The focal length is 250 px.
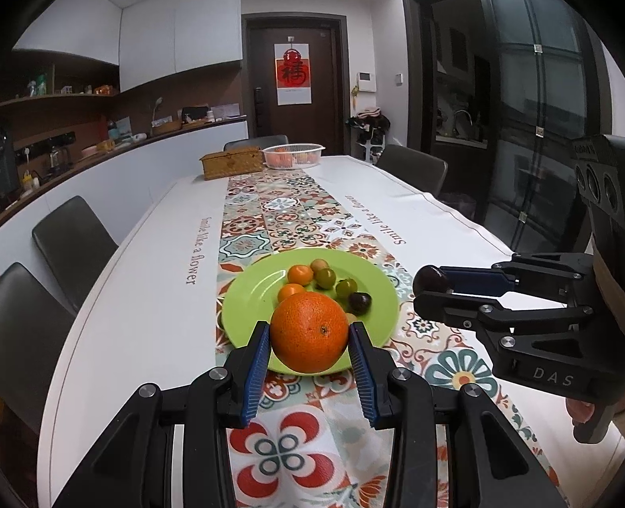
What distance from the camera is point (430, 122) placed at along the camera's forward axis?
1609 mm

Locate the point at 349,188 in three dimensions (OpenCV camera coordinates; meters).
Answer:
(0.111, -0.193, 0.706)

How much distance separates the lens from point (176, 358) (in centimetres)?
23.8

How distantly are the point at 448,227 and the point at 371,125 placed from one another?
1761 millimetres

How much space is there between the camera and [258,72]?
1.784m

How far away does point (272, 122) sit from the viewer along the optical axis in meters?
2.084

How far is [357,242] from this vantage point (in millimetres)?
441

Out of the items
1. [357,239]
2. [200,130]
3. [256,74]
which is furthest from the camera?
[256,74]

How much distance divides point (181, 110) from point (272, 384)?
2.215 meters

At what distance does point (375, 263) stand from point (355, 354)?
0.297 m

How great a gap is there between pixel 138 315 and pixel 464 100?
3345 mm

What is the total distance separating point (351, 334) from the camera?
0.362 feet

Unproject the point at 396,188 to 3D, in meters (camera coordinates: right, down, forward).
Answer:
(0.261, -0.208, 0.720)

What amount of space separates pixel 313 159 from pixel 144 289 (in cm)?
82.6

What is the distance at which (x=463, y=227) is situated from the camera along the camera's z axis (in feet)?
1.619

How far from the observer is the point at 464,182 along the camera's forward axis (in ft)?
6.784

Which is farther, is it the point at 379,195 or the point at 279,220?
the point at 379,195

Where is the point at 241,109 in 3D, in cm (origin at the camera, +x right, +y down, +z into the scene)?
(-59.7, -123.1, 176.7)

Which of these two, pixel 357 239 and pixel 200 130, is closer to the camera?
pixel 357 239

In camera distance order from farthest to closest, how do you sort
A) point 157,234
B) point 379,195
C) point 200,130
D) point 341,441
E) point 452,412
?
point 200,130
point 379,195
point 157,234
point 341,441
point 452,412

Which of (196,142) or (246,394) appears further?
(196,142)

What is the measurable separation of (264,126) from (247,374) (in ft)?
7.913

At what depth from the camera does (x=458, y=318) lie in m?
0.110
